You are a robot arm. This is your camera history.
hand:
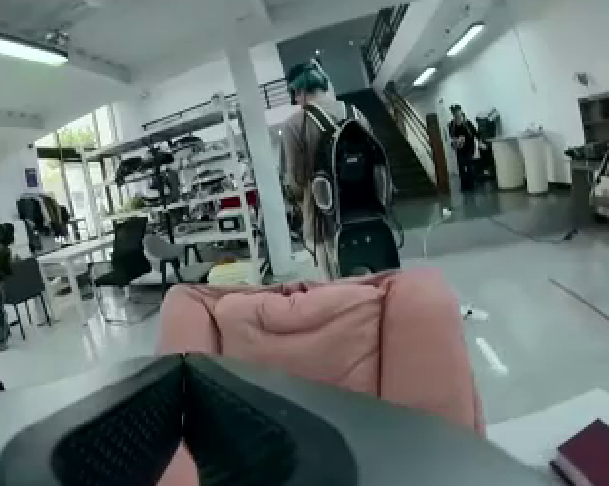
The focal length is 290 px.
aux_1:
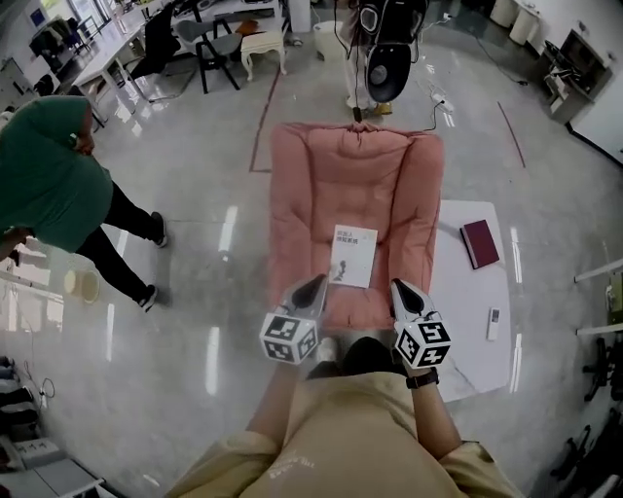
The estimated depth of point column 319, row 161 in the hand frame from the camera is 1.30 meters.
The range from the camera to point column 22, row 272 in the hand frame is 1.75 meters.
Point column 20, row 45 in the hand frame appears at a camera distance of 1.08 meters.
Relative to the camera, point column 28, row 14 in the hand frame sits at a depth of 1.10 meters.
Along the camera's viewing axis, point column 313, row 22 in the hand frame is 2.51 meters out.
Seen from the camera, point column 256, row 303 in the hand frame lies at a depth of 0.64 meters.
